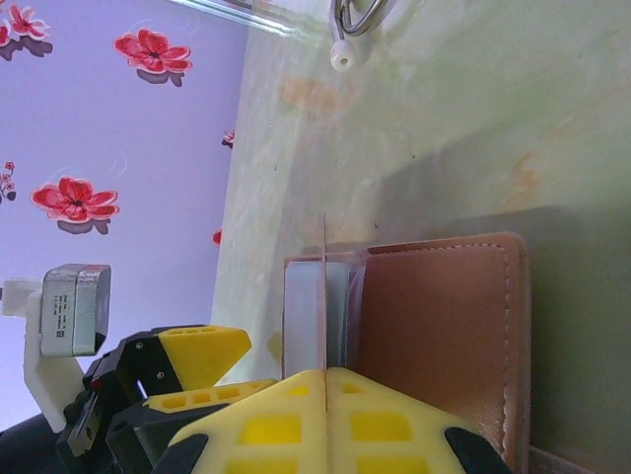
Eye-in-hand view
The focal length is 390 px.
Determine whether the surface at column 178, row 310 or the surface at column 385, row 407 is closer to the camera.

the surface at column 385, row 407

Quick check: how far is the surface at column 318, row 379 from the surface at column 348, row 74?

15.8 cm

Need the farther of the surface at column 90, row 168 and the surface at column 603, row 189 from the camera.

the surface at column 90, row 168

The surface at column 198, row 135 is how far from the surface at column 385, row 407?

66.5 cm

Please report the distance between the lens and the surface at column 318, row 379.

8.4 cm

